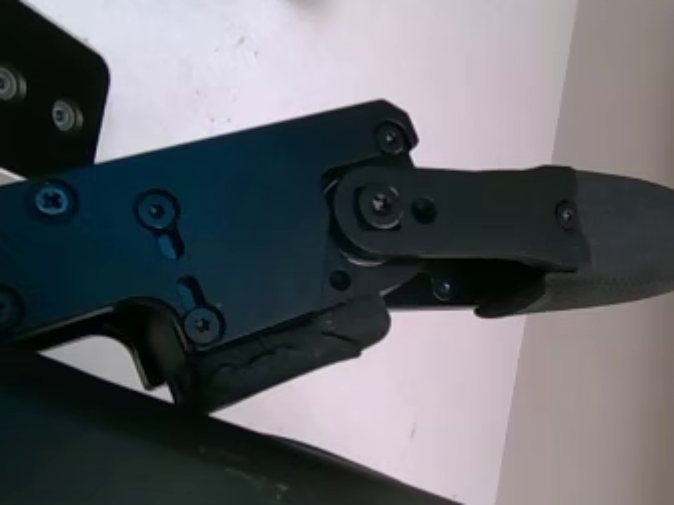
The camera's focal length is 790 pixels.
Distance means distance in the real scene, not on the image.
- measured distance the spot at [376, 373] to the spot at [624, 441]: 35 centimeters.
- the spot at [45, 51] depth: 20 centimeters.
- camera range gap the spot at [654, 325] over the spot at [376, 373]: 28 centimeters.
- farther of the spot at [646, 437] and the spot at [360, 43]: The spot at [646, 437].
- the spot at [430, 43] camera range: 47 centimeters.
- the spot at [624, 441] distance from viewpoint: 66 centimeters.
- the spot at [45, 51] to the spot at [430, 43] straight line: 30 centimeters.
